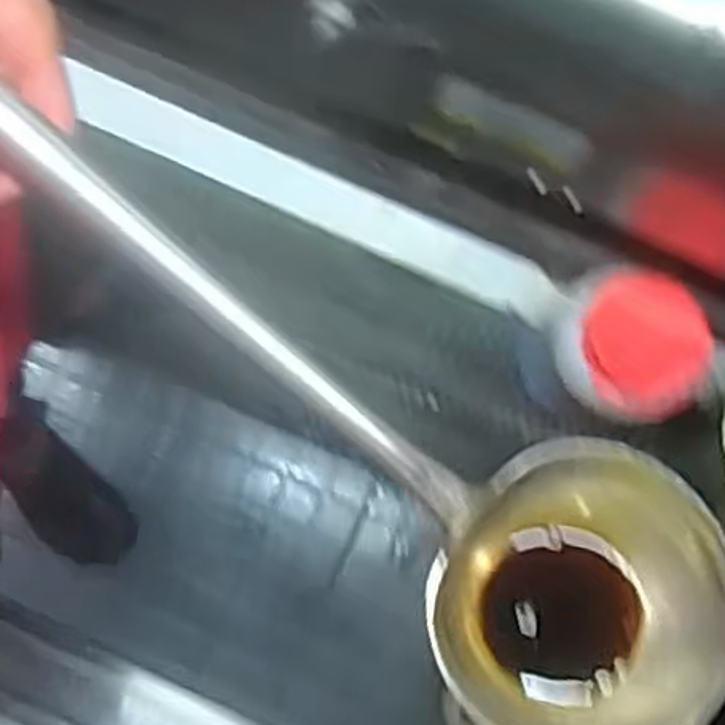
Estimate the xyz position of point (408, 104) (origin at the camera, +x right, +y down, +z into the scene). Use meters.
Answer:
(0.047, -0.273, 1.080)

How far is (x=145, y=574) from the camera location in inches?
57.07

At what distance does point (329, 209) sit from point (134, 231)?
1136 millimetres

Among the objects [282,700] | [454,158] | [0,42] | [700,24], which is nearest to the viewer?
[0,42]

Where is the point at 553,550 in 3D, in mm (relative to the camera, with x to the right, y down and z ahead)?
(89, 88, 491)

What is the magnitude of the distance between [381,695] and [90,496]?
492 mm

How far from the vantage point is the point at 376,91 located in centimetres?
108.3

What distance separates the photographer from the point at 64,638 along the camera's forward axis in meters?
1.228

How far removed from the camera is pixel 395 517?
1.486m

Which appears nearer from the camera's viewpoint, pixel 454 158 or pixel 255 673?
pixel 454 158

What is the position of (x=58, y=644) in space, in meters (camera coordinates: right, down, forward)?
(-0.372, 0.345, 1.219)

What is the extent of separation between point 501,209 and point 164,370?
1.761 ft

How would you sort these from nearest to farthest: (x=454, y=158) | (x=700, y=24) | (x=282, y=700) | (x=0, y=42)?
(x=0, y=42) → (x=700, y=24) → (x=454, y=158) → (x=282, y=700)

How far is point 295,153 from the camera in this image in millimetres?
1482

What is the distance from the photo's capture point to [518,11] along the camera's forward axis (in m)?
0.827

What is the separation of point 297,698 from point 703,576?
1.049 metres

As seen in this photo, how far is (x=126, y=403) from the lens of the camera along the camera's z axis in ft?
4.883

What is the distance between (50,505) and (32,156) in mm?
1105

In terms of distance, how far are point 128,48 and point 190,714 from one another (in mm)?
867

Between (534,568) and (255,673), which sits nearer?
(534,568)

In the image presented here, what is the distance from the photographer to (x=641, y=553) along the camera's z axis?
0.466 metres

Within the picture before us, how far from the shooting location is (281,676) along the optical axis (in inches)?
55.69

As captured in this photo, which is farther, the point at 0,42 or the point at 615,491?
the point at 615,491
